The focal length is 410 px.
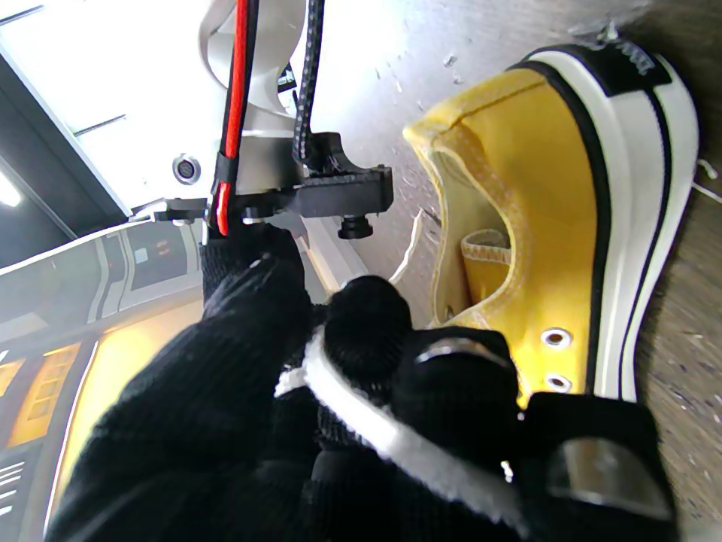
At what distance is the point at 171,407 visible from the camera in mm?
63

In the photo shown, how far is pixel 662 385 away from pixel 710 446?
0.96 inches

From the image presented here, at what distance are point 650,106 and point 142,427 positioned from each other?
12.7 cm

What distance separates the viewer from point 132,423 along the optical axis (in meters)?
0.061

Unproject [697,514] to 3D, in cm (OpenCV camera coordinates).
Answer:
(13.4, 9.7, 15.5)

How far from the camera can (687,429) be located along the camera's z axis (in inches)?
5.86

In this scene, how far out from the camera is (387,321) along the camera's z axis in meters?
0.094

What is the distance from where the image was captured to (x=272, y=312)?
8.5cm

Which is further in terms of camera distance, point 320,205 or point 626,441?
point 320,205

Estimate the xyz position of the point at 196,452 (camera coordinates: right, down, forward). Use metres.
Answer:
(-0.025, 0.027, 0.061)

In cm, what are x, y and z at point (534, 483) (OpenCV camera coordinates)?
(2.6, 3.1, 5.8)

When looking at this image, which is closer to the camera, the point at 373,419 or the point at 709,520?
the point at 373,419

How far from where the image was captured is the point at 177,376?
0.223 feet

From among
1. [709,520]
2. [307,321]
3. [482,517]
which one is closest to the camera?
[482,517]

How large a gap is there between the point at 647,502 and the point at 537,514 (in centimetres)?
1.5

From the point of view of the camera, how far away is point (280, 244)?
20.1 centimetres

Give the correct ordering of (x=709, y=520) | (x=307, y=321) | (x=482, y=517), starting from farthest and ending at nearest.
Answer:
(x=709, y=520) > (x=307, y=321) > (x=482, y=517)

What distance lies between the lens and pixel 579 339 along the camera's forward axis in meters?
0.130

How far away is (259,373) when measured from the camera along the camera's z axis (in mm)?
74

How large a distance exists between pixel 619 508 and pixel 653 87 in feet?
0.318

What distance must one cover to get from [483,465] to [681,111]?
99 millimetres

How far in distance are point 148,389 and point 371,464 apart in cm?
4.2
